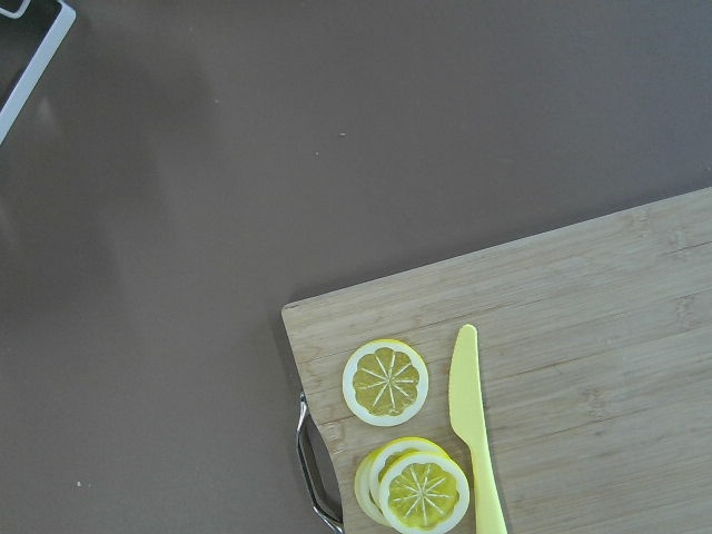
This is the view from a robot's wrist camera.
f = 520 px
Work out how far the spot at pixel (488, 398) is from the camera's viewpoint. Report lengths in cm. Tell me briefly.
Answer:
Roughly 35 cm from the viewpoint.
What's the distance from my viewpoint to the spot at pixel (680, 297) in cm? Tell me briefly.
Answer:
About 34 cm.
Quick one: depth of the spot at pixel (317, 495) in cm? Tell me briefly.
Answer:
I'd say 37 cm.
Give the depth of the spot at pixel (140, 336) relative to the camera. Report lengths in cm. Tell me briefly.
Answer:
37 cm from the camera.
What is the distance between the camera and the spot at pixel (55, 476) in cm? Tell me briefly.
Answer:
38 cm.
